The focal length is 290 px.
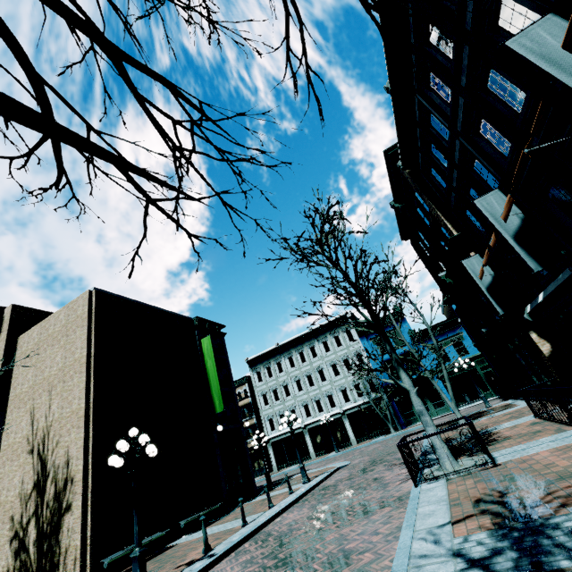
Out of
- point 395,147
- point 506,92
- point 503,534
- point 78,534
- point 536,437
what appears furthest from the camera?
point 395,147

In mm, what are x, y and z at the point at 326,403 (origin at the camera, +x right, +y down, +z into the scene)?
(4706, 13599, 33094)

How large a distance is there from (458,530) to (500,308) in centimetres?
1052

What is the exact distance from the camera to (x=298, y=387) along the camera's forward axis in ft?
115

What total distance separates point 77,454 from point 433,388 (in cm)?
2903

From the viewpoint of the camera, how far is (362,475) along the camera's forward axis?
497 inches

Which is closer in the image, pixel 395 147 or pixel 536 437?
pixel 536 437

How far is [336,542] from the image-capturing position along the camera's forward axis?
620 cm

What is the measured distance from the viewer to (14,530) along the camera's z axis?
450 inches

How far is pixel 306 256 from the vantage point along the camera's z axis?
1091cm

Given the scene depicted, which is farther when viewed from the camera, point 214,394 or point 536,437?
point 214,394

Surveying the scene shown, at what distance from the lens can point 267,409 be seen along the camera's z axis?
35.8 metres

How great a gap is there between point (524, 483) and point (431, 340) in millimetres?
26998

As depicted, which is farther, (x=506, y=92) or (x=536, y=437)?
(x=536, y=437)

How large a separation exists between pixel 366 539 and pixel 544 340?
427 inches

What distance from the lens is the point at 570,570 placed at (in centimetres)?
292

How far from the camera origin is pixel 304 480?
1525 centimetres

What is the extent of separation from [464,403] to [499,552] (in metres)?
29.6

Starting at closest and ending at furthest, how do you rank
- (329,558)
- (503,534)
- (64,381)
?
(503,534), (329,558), (64,381)

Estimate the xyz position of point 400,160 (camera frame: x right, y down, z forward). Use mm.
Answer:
(6412, -7011, 15969)

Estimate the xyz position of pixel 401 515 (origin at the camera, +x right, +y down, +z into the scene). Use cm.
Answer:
(258, 512, 639)

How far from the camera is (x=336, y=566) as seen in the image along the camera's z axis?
16.7ft

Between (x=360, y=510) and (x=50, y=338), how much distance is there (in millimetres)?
16250
